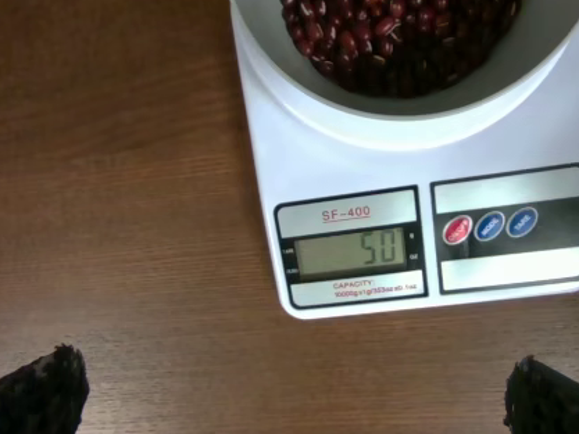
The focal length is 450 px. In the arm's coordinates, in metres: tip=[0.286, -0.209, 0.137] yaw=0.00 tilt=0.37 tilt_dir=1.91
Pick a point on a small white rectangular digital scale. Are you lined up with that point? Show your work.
Small white rectangular digital scale: at (453, 225)
Spot straight below the gripper: (334, 262)
Offset right in the image ≈ 0.055 m
Offset up in the image ≈ 0.020 m
Image right, in the arm's axes = (cos(yaw), sin(yaw)) = (cos(0.00), sin(0.00)) = (1.000, 0.000)
Image up, in the arm's axes = (-sin(yaw), cos(yaw)) = (0.000, 1.000)
Move = offset right × image right + offset up × image up = 0.055 × (1.000, 0.000) + 0.020 × (0.000, 1.000) = (0.055, 0.020) m
Target = tip + move = (0.286, -0.209) + (0.055, 0.020) = (0.341, -0.189) m
Length of the move = √(0.055² + 0.020²) = 0.059 m
Lined up (within 0.02 m)? 0.059 ≥ 0.02, so no
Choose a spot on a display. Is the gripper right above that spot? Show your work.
Display: at (364, 253)
Spot straight below the gripper: (334, 262)
Offset right in the image ≈ 0.014 m
Offset up in the image ≈ 0.005 m
Image right, in the arm's axes = (cos(yaw), sin(yaw)) = (cos(0.00), sin(0.00)) = (1.000, 0.000)
Image up, in the arm's axes = (-sin(yaw), cos(yaw)) = (0.000, 1.000)
Move = offset right × image right + offset up × image up = 0.014 × (1.000, 0.000) + 0.005 × (0.000, 1.000) = (0.014, 0.005) m
Target = tip + move = (0.286, -0.209) + (0.014, 0.005) = (0.300, -0.204) m
Length of the move = √(0.014² + 0.005²) = 0.015 m
Lined up (within 0.02 m)? 0.015 < 0.02, so yes
